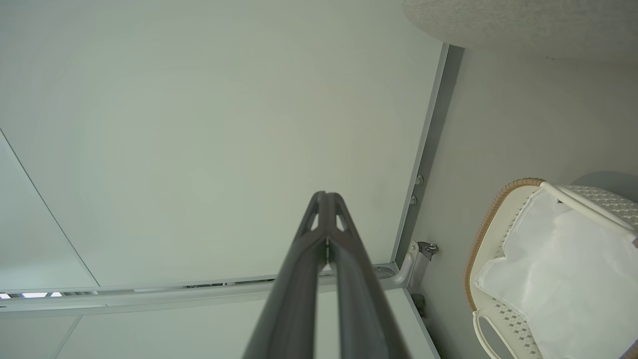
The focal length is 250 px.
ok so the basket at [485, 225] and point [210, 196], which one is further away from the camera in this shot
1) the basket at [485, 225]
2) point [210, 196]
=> 2
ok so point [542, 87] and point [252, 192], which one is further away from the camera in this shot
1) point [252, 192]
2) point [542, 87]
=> 1
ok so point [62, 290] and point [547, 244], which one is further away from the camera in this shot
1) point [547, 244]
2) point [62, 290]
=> 2
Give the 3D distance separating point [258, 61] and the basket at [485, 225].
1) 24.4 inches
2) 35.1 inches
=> 1
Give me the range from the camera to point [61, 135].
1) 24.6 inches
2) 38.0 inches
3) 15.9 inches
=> 1
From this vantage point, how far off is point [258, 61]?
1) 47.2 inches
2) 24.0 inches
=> 2
